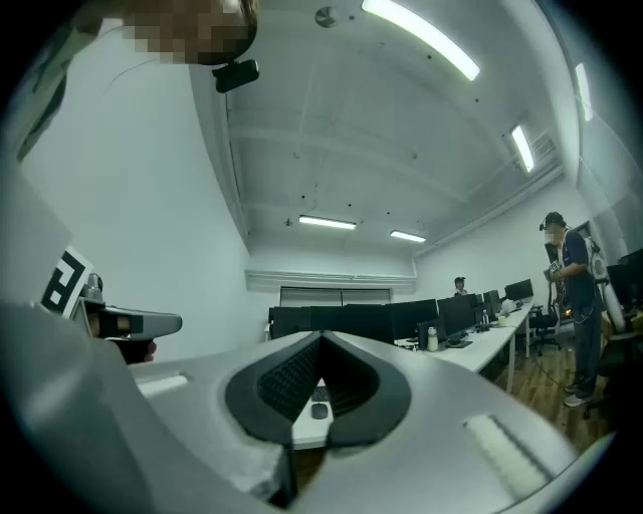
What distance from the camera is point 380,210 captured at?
354.8cm

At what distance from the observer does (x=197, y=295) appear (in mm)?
1297

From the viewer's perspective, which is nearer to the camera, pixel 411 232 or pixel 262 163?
pixel 262 163

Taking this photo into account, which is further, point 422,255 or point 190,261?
point 422,255

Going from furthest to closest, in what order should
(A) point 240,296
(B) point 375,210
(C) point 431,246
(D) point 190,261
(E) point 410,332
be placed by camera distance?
(C) point 431,246 → (B) point 375,210 → (A) point 240,296 → (E) point 410,332 → (D) point 190,261

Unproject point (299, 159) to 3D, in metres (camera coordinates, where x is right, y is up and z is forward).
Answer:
(-0.360, 1.662, 2.294)

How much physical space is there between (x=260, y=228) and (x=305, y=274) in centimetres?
179.4

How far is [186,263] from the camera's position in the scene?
1091 millimetres

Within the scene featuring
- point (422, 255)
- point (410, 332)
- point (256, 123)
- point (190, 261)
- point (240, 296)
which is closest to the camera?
point (190, 261)

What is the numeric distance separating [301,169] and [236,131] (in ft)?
4.065

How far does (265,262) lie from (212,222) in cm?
234.5

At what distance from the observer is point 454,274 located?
3461 mm

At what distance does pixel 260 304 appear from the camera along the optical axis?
3642 mm

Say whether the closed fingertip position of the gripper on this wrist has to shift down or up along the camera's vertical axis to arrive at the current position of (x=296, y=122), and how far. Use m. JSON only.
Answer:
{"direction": "up", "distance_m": 1.916}

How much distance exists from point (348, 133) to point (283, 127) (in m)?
0.936

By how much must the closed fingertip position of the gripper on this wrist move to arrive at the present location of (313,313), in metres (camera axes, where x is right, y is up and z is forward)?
(-0.034, -0.264, 0.713)

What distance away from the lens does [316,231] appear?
4199 mm

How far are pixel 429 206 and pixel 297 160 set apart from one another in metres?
3.308

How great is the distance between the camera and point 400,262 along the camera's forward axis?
4.824m

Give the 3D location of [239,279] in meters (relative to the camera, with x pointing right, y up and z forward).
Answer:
(-1.703, -0.467, 2.933)

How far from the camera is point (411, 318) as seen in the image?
1359 millimetres

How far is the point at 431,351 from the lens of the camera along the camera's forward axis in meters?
1.002

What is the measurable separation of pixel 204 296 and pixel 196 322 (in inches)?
12.43

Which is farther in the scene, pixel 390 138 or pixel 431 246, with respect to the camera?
pixel 431 246

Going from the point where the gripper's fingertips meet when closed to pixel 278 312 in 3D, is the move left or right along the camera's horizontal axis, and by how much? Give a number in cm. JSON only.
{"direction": "left", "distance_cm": 31.0}

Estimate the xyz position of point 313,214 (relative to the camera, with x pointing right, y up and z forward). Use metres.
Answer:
(-0.181, 1.073, 3.702)

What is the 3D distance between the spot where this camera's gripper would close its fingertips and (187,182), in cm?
152.0
